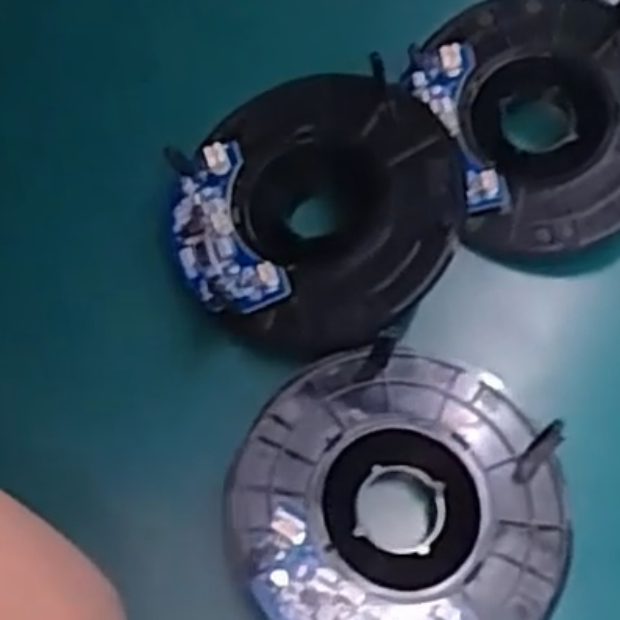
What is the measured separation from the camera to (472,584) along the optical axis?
309 millimetres

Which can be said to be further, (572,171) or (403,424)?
(572,171)

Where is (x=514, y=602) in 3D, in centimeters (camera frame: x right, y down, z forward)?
(6.1, 8.7, 30.8)

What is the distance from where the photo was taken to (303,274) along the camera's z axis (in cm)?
34.0

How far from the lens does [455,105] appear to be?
373mm

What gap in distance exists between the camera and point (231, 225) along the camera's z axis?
350 millimetres

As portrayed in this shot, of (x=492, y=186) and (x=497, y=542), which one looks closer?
(x=497, y=542)

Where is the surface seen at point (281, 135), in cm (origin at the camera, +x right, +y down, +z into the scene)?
(-1.0, -6.4, 36.0)

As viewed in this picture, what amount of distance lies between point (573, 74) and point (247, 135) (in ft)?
0.402

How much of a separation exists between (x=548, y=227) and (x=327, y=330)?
3.61 inches

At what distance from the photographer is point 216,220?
0.348m

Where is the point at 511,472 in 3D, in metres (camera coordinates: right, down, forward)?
(0.063, 0.051, 0.321)

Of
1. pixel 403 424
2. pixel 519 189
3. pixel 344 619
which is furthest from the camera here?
pixel 519 189

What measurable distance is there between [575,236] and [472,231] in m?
0.036

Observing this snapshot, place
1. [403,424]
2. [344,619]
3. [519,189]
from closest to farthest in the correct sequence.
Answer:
[344,619] → [403,424] → [519,189]

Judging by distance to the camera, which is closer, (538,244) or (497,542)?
(497,542)

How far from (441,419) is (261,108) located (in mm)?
130

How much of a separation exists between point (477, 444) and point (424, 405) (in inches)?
0.81

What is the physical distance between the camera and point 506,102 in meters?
0.379

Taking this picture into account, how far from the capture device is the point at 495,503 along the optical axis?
0.317m

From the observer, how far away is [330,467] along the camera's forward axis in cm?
31.9

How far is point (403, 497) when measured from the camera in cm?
32.1

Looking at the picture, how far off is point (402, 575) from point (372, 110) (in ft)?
0.520
